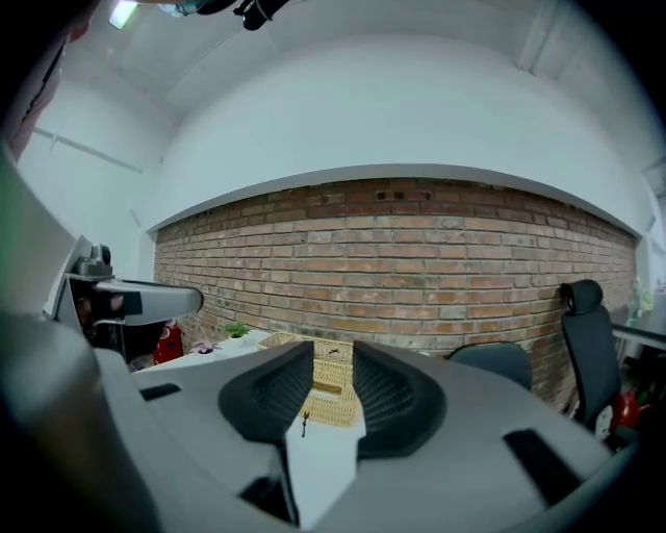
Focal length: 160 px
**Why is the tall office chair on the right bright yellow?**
The tall office chair on the right is actually dark, not bright yellow.

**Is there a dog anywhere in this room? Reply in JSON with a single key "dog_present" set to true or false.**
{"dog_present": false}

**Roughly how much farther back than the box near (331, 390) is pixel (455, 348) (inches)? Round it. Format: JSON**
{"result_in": 7}

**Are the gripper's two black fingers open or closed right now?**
The gripper is open, with a gap between its two black fingers.

